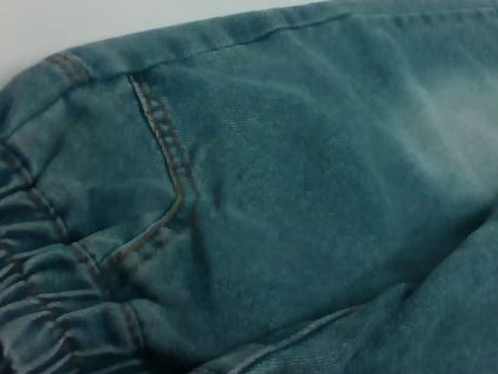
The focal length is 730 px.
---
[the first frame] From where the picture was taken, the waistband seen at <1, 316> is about 21.1 cm away.
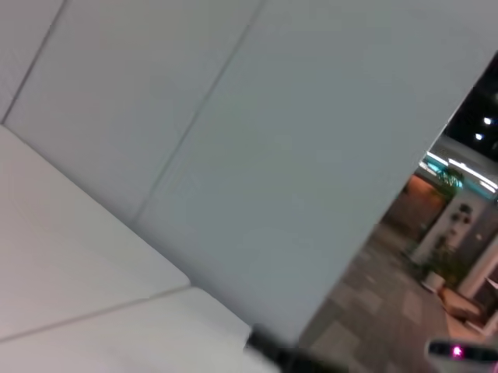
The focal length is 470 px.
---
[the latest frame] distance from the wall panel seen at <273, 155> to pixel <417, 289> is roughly 498.4 cm
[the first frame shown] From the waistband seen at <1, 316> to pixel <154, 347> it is 4.7 cm.
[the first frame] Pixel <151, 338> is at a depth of 23.0 cm.
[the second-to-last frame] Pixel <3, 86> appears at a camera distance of 28.5 cm.
